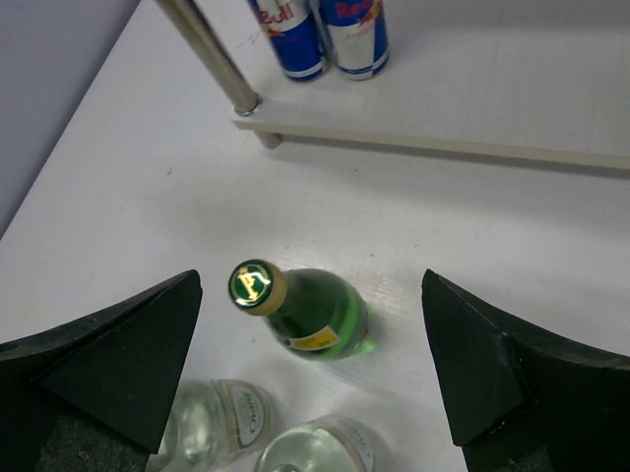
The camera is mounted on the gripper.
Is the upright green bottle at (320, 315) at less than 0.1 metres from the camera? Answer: nope
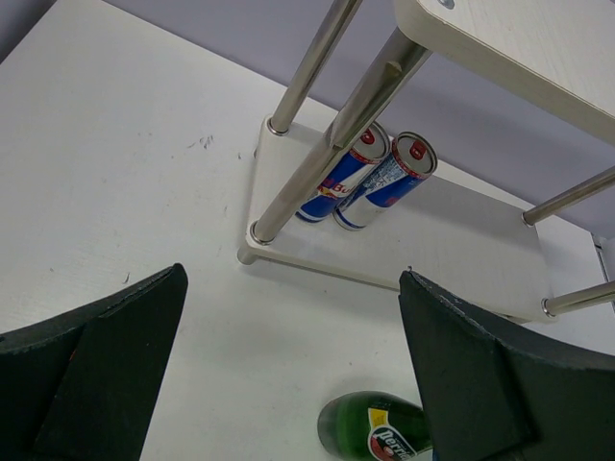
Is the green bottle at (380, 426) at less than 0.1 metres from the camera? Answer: nope
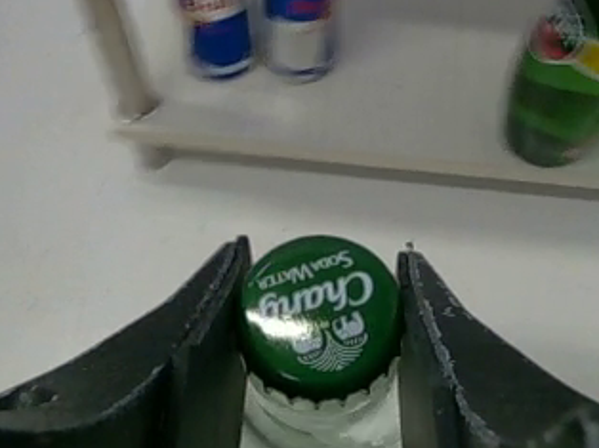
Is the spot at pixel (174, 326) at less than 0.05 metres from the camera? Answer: nope
